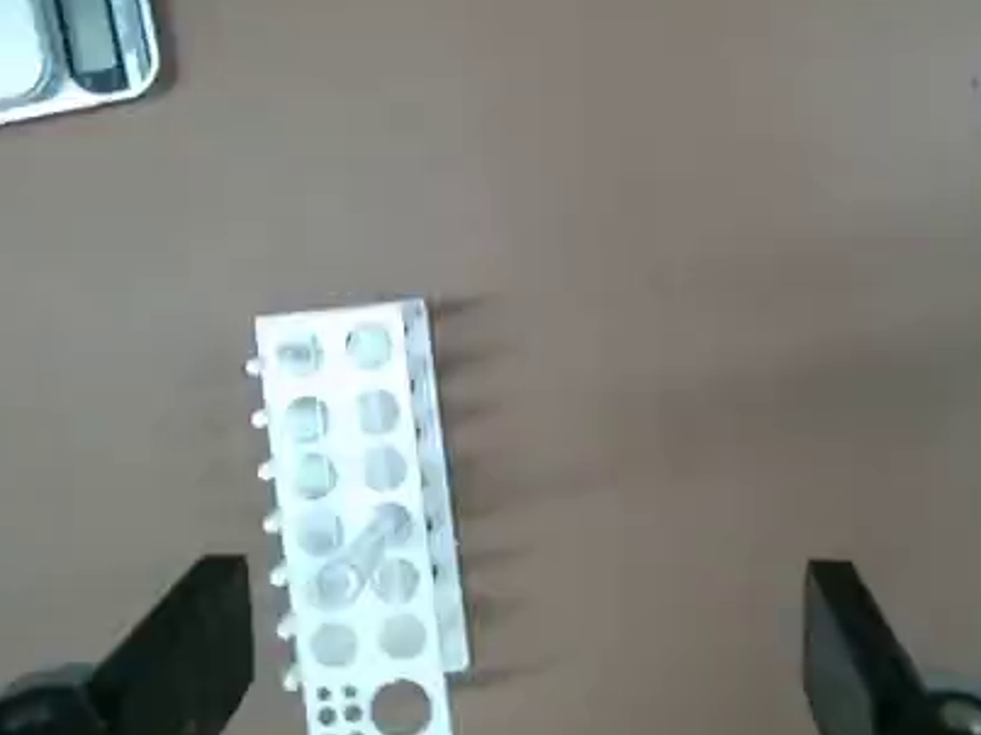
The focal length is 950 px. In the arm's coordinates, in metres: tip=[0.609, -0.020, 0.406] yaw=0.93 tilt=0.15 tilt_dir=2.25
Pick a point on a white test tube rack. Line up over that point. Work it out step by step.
White test tube rack: at (356, 522)
Spot straight below the gripper: (556, 364)
Offset right in the image ≈ -0.098 m
Offset up in the image ≈ -0.069 m
Image right, in the arm's axes = (cos(yaw), sin(yaw)) = (cos(0.93), sin(0.93)) = (0.598, 0.802)
Image up, in the arm's axes = (-sin(yaw), cos(yaw)) = (-0.802, 0.598)
Move = offset right × image right + offset up × image up = -0.098 × (0.598, 0.802) + (-0.069) × (-0.802, 0.598) = (-0.003, -0.120) m
Target = tip + move = (0.609, -0.020) + (-0.003, -0.120) = (0.606, -0.140) m
Distance to move = √((-0.003)² + (-0.120)²) = 0.120 m
Lined up to begin with (within 0.02 m)? 0.120 ≥ 0.02, so no
